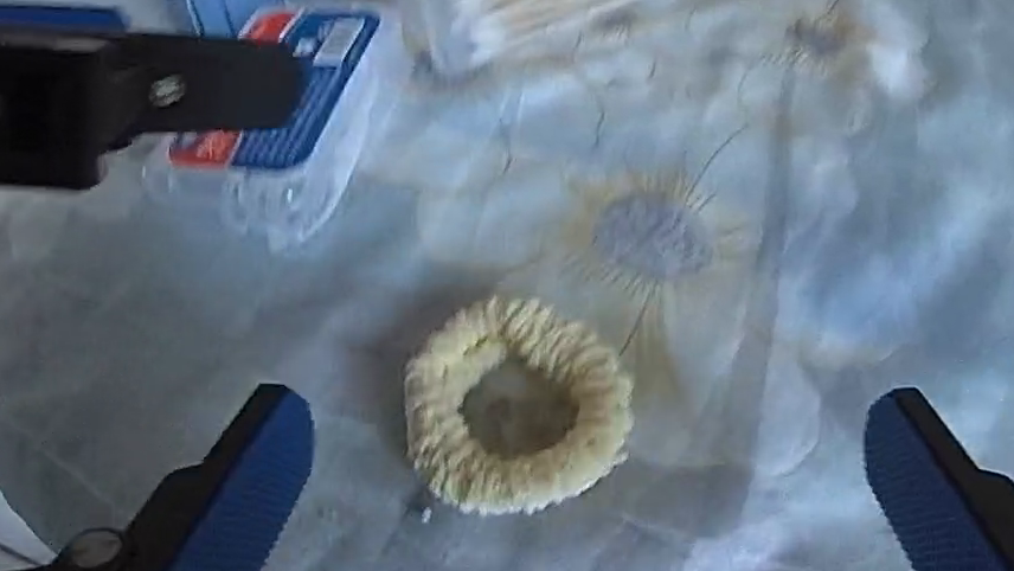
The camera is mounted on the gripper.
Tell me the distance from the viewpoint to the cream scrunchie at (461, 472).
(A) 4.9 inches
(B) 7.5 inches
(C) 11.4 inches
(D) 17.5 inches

A

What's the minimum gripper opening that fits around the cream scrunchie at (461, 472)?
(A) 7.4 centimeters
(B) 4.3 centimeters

B

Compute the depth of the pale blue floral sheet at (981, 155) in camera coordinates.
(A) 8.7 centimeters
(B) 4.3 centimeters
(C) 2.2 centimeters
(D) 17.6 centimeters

D

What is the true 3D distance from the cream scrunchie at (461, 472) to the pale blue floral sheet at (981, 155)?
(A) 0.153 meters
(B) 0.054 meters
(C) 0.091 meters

A

